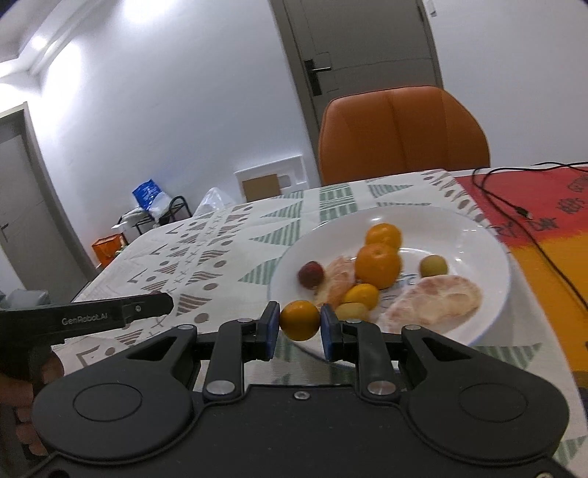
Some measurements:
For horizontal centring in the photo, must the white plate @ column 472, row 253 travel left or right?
left
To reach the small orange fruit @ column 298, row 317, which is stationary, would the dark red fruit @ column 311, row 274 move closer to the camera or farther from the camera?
closer
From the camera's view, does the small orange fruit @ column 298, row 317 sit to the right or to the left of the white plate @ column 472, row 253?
left
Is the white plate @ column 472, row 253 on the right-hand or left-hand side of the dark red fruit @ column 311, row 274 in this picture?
right
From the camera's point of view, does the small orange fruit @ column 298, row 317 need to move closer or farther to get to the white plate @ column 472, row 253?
farther
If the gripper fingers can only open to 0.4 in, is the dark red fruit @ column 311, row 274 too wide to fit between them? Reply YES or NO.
YES
